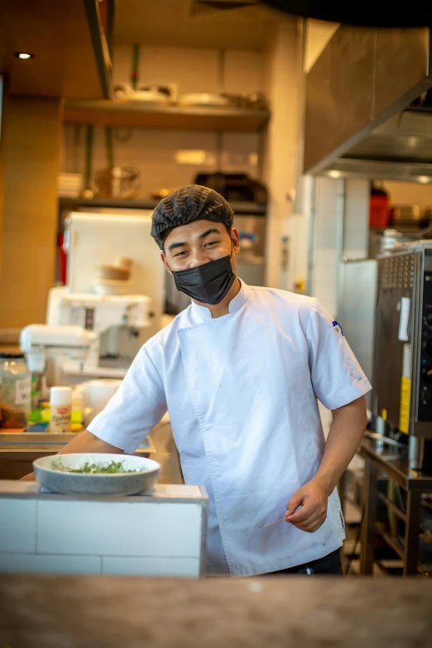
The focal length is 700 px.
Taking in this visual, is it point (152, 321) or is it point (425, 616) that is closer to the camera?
point (425, 616)

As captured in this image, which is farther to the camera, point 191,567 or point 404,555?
point 404,555

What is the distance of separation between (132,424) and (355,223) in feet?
11.7

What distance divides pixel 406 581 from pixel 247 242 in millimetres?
5377

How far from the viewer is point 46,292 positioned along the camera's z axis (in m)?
4.67

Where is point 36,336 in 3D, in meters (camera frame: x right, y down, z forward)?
(-0.63, 0.04, 2.44)

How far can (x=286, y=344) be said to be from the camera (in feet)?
5.26

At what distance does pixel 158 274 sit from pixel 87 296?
2.43 ft

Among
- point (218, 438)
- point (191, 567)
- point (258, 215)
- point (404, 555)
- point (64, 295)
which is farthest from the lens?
point (258, 215)

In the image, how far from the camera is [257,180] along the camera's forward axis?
6.53 meters

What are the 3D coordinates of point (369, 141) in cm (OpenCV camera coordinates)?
(73, -87, 332)

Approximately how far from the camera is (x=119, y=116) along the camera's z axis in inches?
238

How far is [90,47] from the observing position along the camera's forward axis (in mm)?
3010

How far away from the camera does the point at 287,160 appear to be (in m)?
5.85

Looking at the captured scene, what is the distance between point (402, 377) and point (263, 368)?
1.15 m

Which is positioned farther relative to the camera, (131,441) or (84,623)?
(131,441)

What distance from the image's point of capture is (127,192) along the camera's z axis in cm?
589

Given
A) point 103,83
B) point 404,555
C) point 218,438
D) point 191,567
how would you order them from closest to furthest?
point 191,567 < point 218,438 < point 404,555 < point 103,83

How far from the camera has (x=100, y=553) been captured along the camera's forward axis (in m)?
1.03

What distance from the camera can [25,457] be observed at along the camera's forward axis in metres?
2.01

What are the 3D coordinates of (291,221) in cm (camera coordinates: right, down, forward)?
(57, -77, 524)

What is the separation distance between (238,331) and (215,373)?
11 cm

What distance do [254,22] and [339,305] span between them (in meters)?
2.62
